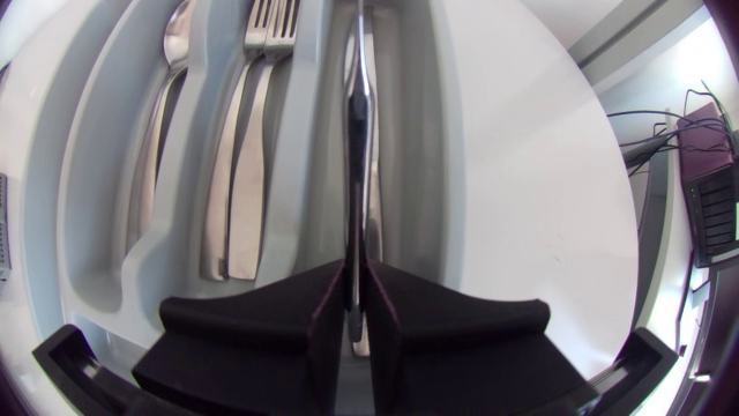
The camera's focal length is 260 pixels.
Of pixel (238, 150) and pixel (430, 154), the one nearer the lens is pixel (430, 154).
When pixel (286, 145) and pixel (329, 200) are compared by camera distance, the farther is pixel (329, 200).
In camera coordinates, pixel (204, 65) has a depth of 5 in.
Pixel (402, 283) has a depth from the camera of 3 in.
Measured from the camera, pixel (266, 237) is 4 in away.
